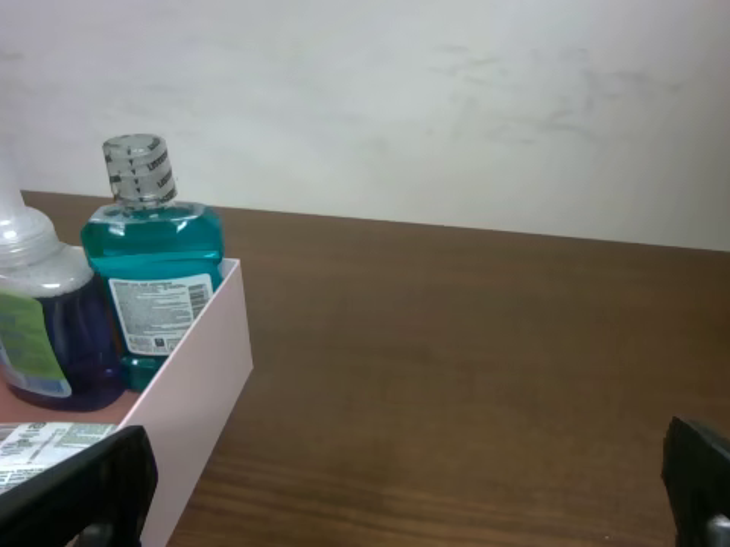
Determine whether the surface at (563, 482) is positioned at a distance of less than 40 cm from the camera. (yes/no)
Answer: yes
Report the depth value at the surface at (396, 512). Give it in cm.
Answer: 27.5 cm
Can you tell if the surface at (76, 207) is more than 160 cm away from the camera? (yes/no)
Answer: no
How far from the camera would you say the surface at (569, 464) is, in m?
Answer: 0.304 m
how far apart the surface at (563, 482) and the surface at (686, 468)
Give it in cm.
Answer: 23.7 cm
